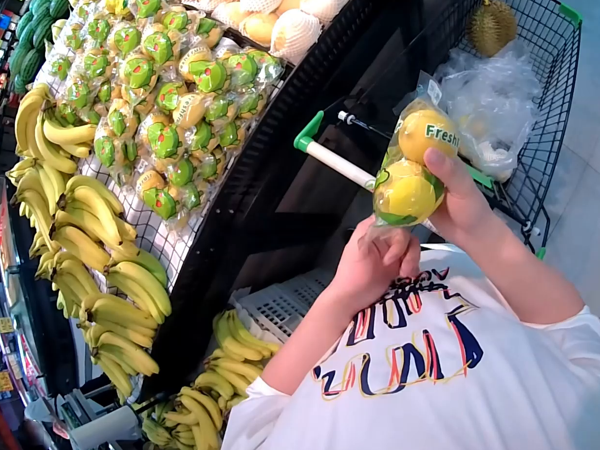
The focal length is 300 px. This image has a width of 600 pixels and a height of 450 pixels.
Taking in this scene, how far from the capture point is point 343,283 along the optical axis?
34.2 centimetres

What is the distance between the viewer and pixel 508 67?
0.666 m

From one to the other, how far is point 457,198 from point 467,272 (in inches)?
5.76

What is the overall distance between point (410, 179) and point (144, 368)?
90.5 centimetres

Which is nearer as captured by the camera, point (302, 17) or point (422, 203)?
point (422, 203)

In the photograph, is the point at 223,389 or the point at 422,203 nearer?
the point at 422,203

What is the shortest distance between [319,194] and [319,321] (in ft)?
2.174

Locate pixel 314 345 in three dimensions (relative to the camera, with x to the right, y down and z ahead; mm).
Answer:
(14, 154, 365)

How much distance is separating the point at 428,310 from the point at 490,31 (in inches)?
36.39

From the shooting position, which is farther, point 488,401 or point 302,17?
point 302,17

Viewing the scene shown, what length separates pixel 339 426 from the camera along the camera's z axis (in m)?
0.205

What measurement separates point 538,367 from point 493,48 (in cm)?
98.9

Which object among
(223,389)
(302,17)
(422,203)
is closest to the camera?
(422,203)

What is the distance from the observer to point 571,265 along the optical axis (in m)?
0.998

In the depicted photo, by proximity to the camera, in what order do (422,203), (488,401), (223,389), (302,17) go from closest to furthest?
(488,401)
(422,203)
(302,17)
(223,389)

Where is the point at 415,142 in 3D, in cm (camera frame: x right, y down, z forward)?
(10.5, -7.6, 25.4)

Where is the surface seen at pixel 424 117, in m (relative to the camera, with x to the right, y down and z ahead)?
(0.112, -0.099, 0.245)

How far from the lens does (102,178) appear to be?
28.31 inches

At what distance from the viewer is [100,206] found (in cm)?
62.1

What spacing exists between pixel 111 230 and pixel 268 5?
0.603m

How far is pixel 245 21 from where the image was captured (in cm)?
54.9

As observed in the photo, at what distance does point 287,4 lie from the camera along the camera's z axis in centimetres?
53.3

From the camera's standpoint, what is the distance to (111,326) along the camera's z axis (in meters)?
0.729
